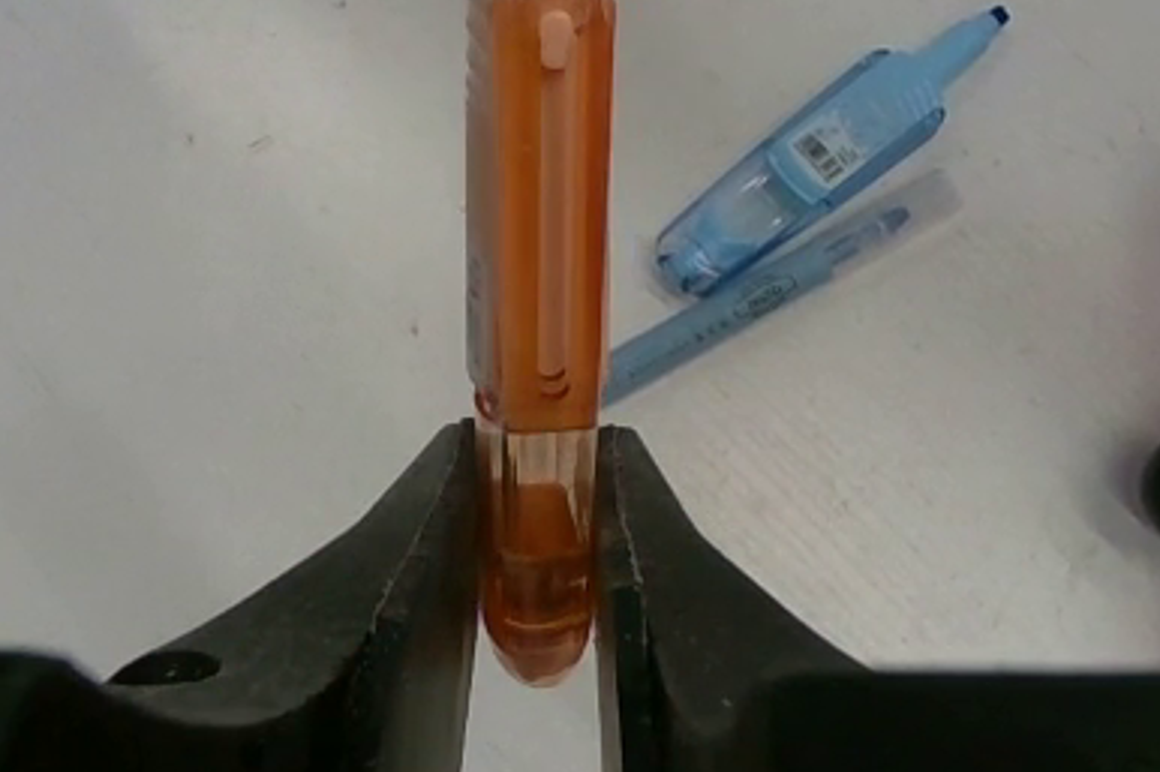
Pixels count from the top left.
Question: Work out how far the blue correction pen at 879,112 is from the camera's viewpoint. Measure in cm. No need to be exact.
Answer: 30

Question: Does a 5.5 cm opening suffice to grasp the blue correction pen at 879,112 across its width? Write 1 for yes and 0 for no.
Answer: 1

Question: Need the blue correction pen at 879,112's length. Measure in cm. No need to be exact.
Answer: 12

